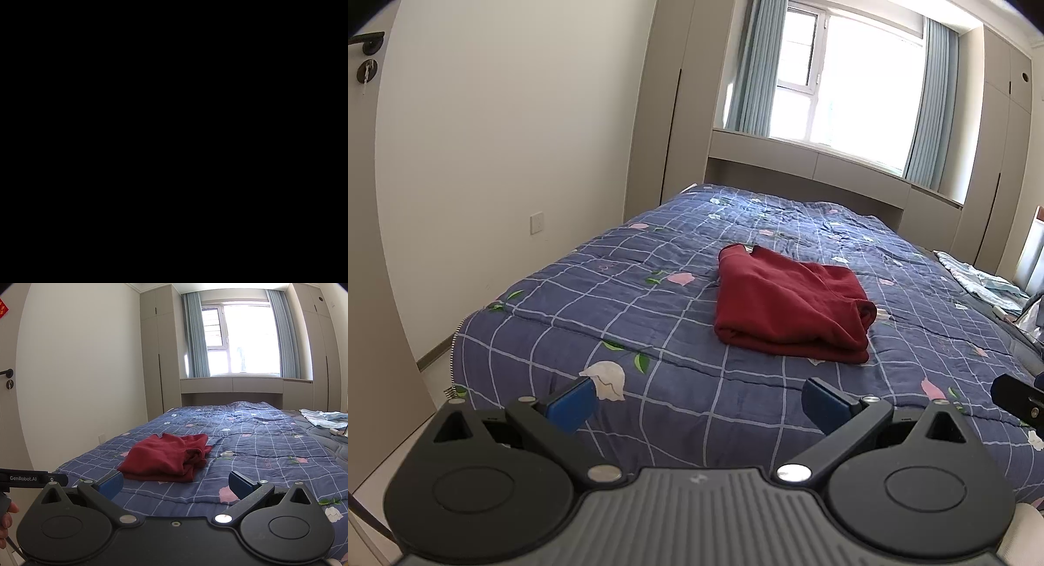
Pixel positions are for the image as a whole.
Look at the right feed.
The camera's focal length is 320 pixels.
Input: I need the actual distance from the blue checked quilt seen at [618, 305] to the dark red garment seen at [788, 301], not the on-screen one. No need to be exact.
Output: approx. 21 centimeters
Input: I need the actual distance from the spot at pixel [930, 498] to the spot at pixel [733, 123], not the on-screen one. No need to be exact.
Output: approx. 255 centimeters
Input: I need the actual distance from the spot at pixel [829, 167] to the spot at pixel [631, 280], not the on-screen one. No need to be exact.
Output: approx. 181 centimeters
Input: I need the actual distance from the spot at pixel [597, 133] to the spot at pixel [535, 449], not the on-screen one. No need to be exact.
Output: approx. 188 centimeters
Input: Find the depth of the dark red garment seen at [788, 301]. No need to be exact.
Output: approx. 38 centimeters
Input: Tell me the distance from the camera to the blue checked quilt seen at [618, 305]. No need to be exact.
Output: approx. 41 centimeters
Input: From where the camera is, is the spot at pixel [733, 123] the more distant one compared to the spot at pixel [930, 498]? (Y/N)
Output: Y
